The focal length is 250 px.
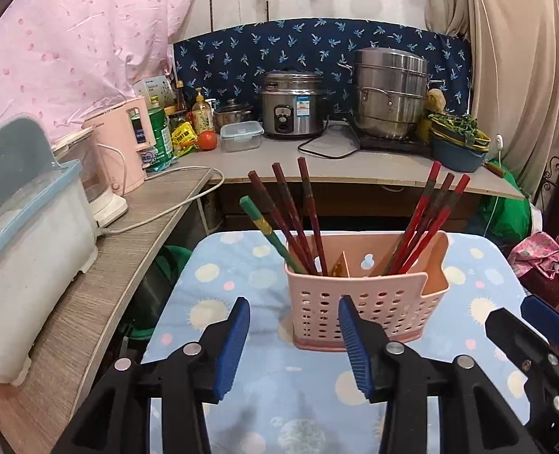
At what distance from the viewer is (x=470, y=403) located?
0.038 m

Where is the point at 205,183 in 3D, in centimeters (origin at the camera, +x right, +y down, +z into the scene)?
(-20.3, -12.0, 64.5)

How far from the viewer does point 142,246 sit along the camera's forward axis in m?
0.399

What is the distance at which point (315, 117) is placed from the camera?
0.857m

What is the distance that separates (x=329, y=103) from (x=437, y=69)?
1.891ft

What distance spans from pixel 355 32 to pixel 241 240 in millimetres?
1028

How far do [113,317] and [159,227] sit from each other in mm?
211

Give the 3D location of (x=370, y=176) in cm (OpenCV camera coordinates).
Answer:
(24.5, -13.8, 62.3)

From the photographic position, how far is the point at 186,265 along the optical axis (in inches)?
17.77

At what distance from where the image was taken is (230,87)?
1054mm

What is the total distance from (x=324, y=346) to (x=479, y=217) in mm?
953

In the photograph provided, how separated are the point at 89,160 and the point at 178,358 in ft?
2.099

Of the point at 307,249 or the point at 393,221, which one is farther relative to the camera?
the point at 393,221

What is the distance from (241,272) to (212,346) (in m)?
0.352

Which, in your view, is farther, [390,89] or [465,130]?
[390,89]

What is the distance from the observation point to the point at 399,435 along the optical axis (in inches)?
1.42

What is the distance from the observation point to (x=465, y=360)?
5.5cm

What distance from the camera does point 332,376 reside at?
261mm

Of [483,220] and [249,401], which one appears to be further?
[483,220]

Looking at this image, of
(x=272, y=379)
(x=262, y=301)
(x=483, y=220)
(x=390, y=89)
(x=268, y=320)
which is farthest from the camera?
(x=483, y=220)

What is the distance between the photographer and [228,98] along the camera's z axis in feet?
3.603

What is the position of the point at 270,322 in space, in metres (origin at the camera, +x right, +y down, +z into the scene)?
(-0.014, 0.138, 0.337)

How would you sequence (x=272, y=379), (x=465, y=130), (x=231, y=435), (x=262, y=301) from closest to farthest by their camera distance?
(x=231, y=435)
(x=272, y=379)
(x=262, y=301)
(x=465, y=130)
